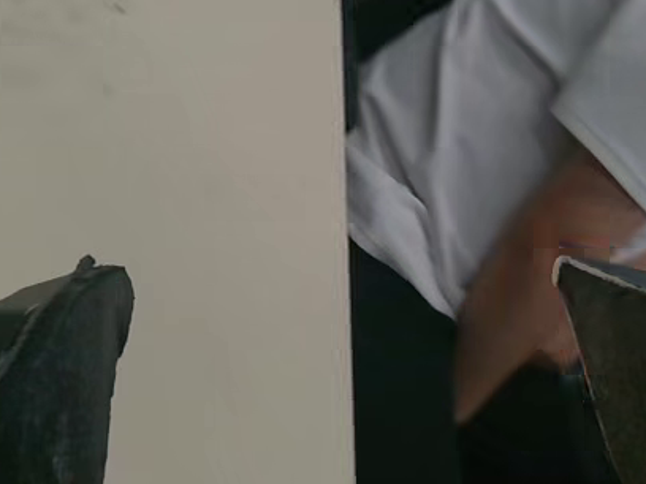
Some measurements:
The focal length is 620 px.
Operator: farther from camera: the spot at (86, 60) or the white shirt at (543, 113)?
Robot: white shirt at (543, 113)
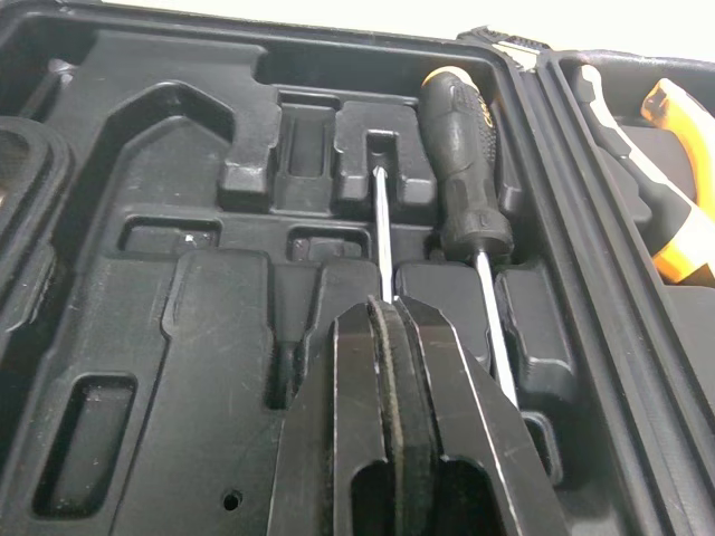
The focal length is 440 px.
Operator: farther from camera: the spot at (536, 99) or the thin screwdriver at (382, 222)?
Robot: spot at (536, 99)
